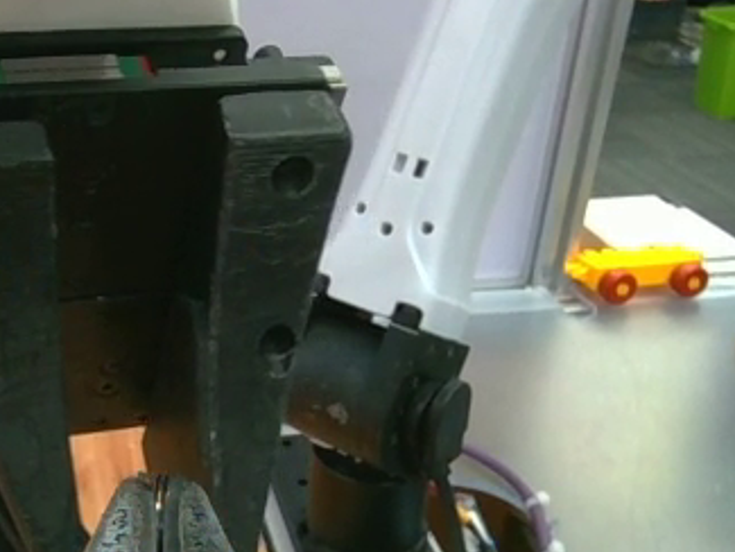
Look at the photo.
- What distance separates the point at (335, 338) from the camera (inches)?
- 17.7 inches
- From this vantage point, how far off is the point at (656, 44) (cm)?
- 490.4 centimeters
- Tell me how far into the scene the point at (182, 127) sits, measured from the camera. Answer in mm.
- 160 millimeters
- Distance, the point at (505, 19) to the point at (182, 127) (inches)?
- 12.2 inches
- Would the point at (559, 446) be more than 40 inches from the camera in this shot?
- no
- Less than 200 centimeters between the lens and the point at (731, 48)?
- no
